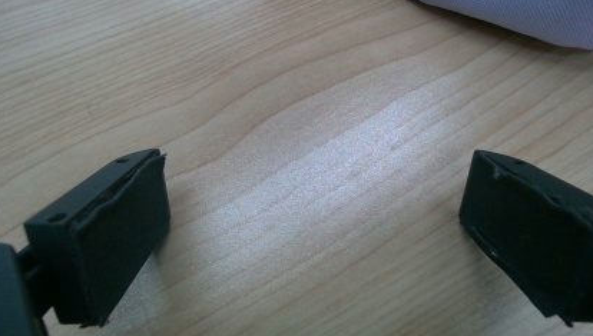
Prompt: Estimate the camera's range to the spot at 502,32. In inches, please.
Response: 5.1 in.

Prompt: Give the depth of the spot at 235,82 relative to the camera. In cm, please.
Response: 11.7 cm.

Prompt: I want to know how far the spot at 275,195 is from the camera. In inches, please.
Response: 4.0 in.

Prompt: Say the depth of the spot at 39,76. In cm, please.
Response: 11.7 cm.

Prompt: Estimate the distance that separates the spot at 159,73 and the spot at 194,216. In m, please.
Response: 0.059 m.

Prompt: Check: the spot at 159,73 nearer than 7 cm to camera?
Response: Nope.

